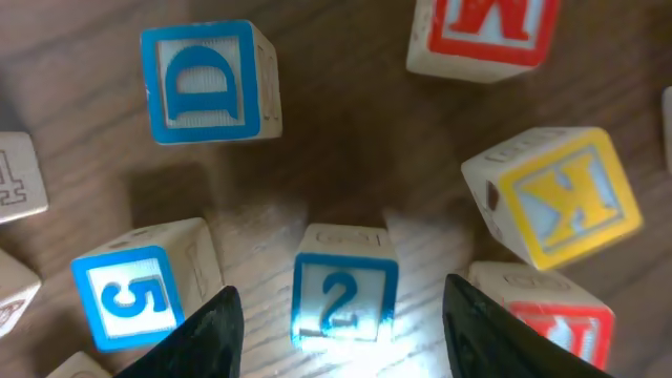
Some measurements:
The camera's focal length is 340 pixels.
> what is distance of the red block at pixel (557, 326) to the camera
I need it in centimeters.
9.3
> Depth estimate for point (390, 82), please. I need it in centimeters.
11.6
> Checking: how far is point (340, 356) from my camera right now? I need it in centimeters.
13.1
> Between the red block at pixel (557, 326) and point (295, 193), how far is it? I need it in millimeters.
88
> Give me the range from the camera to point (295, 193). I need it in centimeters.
12.2
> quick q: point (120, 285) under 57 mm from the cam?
Nope
